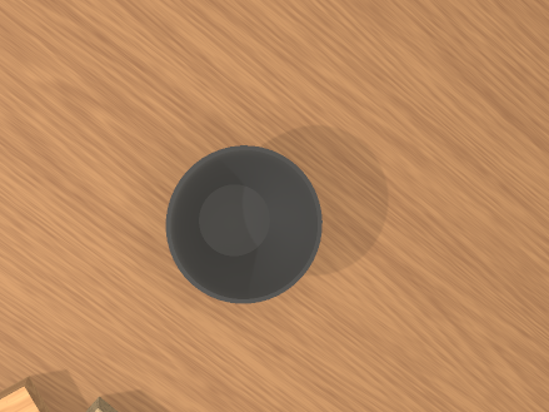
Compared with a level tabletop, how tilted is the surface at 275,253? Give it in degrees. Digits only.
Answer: 60
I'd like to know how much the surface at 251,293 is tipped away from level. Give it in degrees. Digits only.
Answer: 71
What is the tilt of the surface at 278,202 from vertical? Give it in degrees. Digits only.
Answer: 32
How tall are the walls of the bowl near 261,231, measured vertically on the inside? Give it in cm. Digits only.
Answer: 4
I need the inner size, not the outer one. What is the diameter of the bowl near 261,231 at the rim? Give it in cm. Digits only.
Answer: 8
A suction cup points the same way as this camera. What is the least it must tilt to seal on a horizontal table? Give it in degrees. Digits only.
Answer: 11
